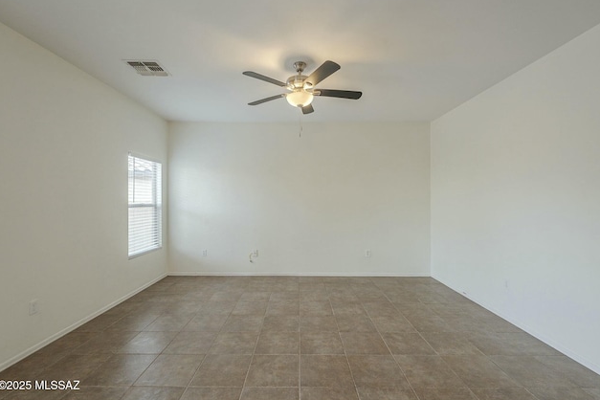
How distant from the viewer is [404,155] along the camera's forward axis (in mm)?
4557

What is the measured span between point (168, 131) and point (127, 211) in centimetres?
175

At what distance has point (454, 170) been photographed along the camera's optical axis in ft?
12.7

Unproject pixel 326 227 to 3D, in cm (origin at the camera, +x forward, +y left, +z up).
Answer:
(458, -50, -51)

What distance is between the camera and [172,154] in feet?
15.0

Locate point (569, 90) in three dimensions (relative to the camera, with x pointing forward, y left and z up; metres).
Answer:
(2.20, -2.43, 0.98)

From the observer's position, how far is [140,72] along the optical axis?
9.07 feet

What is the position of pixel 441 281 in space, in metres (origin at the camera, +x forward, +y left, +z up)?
(4.21, -2.42, -1.40)

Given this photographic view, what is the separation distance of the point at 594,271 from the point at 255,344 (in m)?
3.01

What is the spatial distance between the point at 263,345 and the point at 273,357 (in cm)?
21

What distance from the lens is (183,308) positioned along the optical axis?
10.5 feet

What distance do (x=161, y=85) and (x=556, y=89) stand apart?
423cm

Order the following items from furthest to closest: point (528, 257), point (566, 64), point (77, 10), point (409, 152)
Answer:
point (409, 152), point (528, 257), point (566, 64), point (77, 10)

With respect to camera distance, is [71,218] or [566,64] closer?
[566,64]

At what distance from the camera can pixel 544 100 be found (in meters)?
2.42

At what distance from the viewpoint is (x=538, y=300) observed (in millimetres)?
2498

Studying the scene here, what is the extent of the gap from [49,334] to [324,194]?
12.6 feet

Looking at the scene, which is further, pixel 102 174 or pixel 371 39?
pixel 102 174

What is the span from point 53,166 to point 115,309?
1.86 meters

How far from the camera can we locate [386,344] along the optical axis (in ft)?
7.93

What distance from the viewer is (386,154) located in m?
4.57

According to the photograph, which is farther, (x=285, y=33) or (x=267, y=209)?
(x=267, y=209)

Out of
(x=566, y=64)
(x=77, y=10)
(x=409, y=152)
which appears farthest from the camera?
(x=409, y=152)
